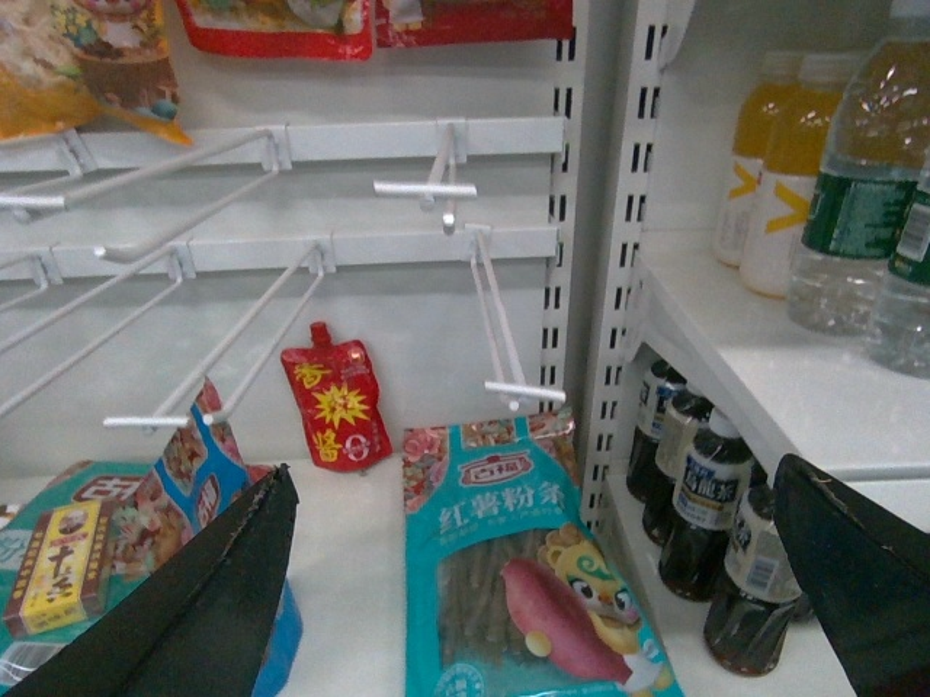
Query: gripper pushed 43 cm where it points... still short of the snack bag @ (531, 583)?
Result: No.
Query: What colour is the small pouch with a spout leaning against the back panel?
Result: The pouch is red with yellow markings.
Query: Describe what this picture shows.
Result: Two dark gripper fingers reach toward a white store-style display with food packages and hanging hooks on the left and bottled drinks on the right.
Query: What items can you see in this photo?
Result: There are packaged food bags, a small spouted pouch, a small box, several drink bottles, metal hooks and white shelves.
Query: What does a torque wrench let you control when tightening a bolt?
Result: How much turning force is applied
